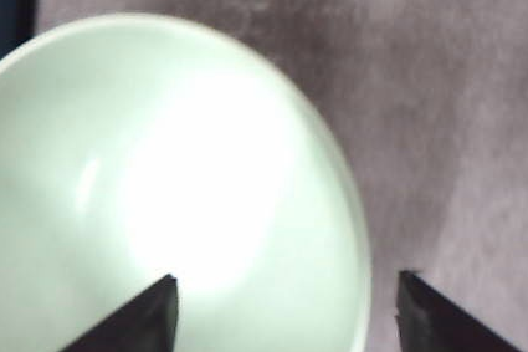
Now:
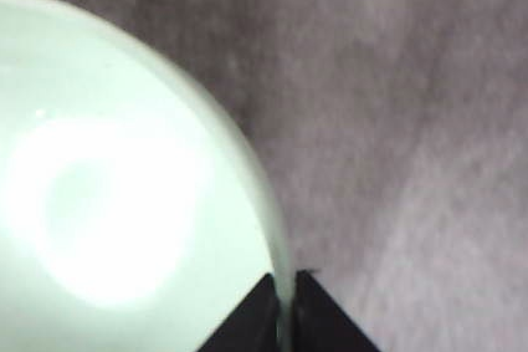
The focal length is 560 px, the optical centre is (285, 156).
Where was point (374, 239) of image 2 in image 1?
hidden
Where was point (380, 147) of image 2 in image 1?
[419, 194]
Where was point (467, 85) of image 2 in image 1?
[495, 143]
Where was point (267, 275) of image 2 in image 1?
moved
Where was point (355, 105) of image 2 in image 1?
[398, 157]
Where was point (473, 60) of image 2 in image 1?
[501, 122]
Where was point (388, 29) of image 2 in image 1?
[427, 94]
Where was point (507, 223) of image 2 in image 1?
out of view
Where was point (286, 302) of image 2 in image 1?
on the gripper
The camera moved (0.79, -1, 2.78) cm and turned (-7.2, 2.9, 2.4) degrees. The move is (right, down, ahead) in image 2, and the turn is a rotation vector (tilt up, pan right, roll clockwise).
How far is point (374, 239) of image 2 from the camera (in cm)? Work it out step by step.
Same point in image 1: hidden, so can't triangulate
Depth by eye ≈ 16.5 cm
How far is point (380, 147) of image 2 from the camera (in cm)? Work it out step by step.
Same point in image 1: (419, 194)
Lens distortion: small
With the camera's turn undone = (419, 194) rotated by (7.2, -2.9, -2.4) degrees = (389, 119)
Disparity in y = 119 − 147 = -28 px
Pixels from centre = 119 − 156 = -37 px
Depth = (focal length × move down − pixels from centre × move ahead) ÷ disparity = (560 × (-1) − (-37) × 2.78) ÷ (-28) = (-560 − (-102.86)) ÷ (-28) = -457.14 ÷ (-28) = 16.3 cm
